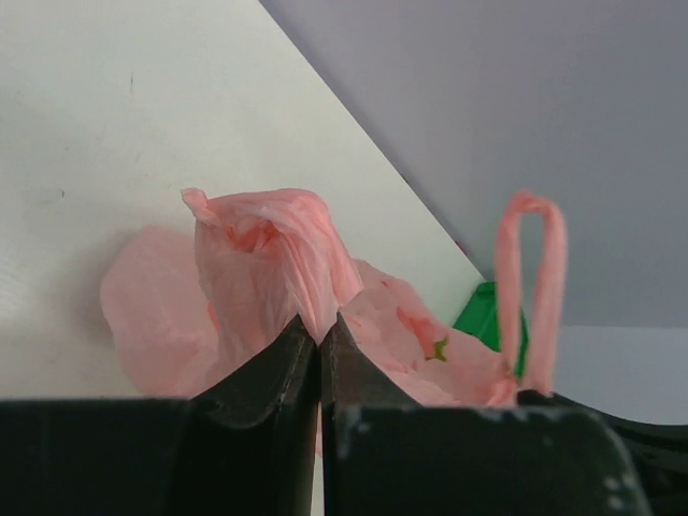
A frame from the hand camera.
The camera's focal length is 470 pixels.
* **the spot at <182, 156> camera depth:** 0.426 metres
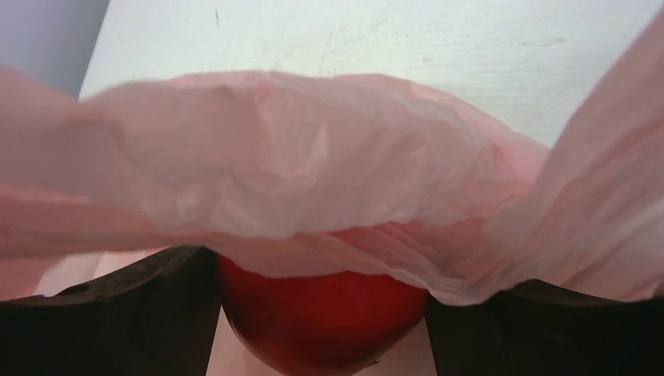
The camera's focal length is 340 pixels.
* **the spot at <384, 51> camera depth:** 0.184 metres
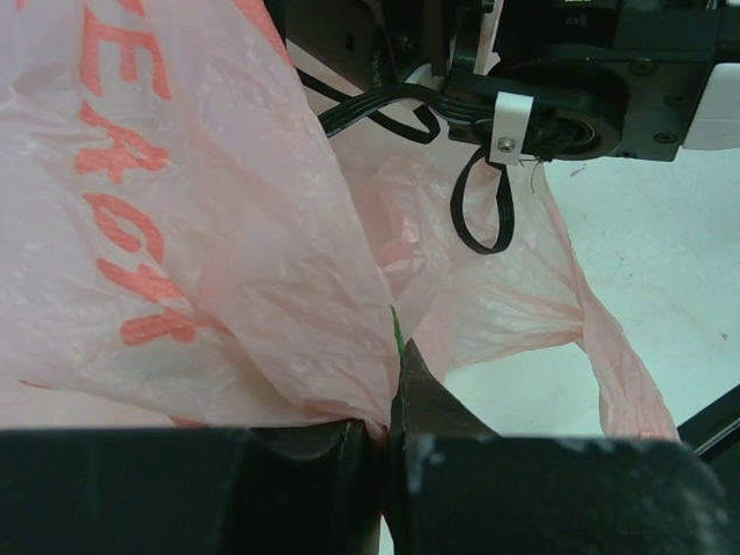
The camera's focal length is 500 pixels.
* **the spot at <692, 38> camera depth:** 0.120 metres
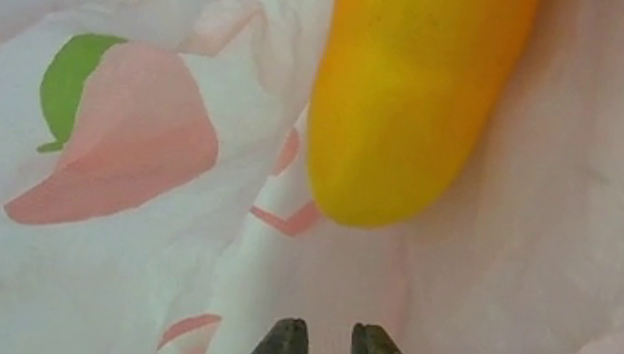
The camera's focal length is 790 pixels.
* **the spot at <612, 118> camera depth:** 0.198 metres
